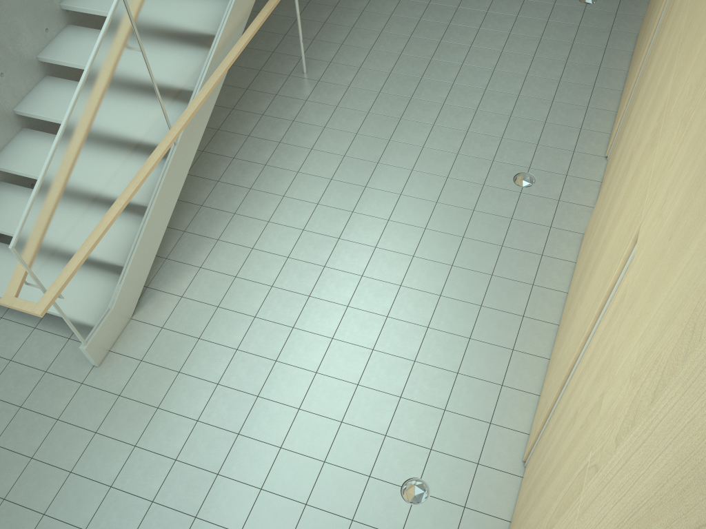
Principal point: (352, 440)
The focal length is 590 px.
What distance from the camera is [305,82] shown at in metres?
5.85

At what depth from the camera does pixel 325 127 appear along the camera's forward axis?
18.1 feet

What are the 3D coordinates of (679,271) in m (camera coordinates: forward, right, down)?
(1.30, 0.72, -0.37)

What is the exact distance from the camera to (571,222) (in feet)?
15.8

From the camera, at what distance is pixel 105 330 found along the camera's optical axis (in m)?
4.34

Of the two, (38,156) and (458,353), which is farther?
(38,156)

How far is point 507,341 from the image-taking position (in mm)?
4306

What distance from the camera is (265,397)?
4193mm

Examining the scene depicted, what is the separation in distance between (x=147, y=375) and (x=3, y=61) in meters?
2.82

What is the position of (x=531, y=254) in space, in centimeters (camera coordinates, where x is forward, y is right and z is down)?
(467, 142, -148)

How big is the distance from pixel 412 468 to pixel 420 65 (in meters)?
4.42

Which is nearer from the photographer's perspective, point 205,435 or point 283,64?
point 205,435

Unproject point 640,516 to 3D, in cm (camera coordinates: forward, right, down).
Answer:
(103, 51, 14)

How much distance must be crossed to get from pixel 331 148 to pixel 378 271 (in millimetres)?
1553

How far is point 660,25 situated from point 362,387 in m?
3.24

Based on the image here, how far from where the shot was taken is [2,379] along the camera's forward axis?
172 inches

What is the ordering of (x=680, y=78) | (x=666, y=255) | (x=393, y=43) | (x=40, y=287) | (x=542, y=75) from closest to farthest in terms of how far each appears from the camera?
(x=666, y=255) < (x=680, y=78) < (x=40, y=287) < (x=542, y=75) < (x=393, y=43)

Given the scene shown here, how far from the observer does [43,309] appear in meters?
3.55

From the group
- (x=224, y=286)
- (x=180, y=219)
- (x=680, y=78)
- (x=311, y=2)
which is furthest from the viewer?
(x=311, y=2)

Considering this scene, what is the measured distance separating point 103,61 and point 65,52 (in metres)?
1.79

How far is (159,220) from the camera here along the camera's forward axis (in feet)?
15.0

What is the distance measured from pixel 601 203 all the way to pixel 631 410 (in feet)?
10.5

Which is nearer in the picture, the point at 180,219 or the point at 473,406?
the point at 473,406
